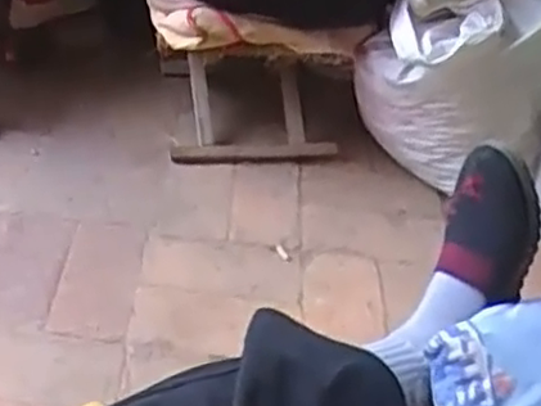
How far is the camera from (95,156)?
1.372m

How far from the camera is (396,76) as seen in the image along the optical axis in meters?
1.321

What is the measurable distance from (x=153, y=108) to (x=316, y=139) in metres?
0.337

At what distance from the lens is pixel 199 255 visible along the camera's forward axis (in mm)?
1248

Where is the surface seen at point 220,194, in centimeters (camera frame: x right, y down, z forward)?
(-8.6, -1.4, 137.9)

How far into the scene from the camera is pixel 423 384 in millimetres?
770

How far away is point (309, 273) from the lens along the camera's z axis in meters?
1.289

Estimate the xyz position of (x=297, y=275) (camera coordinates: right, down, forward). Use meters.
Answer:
(0.037, 0.108, 1.263)

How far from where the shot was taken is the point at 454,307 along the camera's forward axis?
80.2 centimetres

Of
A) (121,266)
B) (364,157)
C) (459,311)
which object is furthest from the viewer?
(364,157)

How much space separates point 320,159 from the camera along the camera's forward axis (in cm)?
147.4

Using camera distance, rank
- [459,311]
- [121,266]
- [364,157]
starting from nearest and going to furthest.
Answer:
[459,311]
[121,266]
[364,157]

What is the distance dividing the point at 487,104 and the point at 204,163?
46.6cm

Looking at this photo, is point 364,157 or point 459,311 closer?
point 459,311

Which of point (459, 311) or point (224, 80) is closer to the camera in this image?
point (459, 311)

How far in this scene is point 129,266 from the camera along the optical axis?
1.200 meters

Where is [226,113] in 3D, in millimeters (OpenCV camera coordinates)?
(-82, -165, 1511)

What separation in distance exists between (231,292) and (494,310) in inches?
19.17

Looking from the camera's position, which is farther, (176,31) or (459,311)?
(176,31)

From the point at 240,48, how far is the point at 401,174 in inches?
14.47

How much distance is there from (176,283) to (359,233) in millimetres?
341

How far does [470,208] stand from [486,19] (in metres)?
0.538

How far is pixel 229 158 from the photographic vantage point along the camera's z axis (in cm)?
144.7
